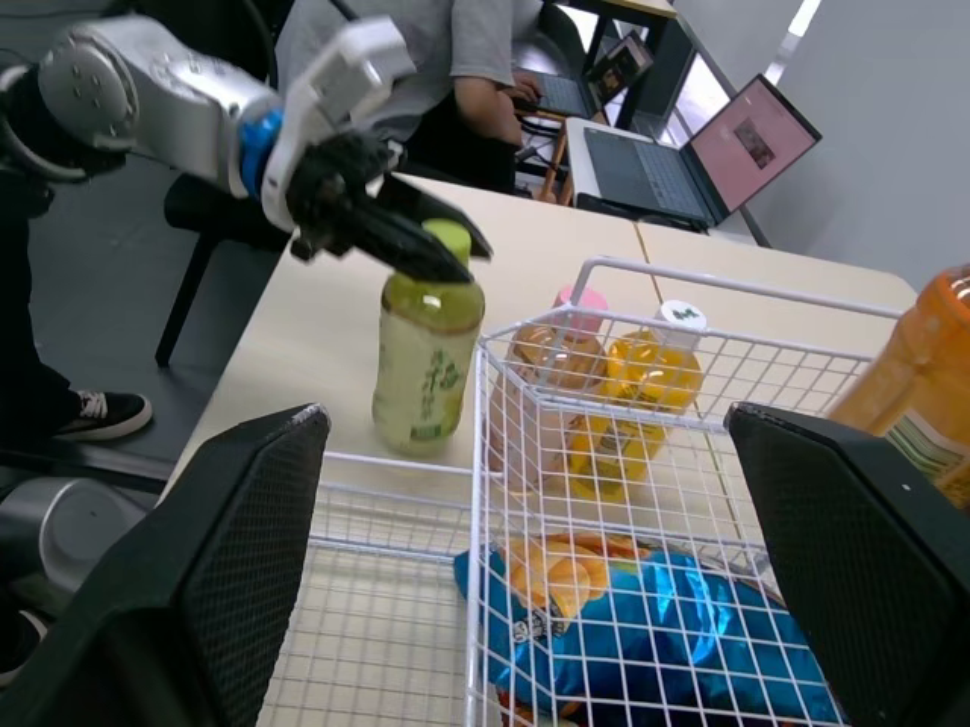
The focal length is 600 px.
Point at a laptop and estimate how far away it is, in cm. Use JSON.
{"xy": [691, 185], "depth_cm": 113.5}
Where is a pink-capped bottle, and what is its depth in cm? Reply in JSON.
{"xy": [550, 362], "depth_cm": 26.2}
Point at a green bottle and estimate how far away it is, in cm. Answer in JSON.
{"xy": [429, 318], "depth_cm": 32.1}
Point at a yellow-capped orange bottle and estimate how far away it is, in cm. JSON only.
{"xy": [907, 400], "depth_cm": 19.3}
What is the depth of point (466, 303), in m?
0.32
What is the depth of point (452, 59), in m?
1.04
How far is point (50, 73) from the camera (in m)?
0.30
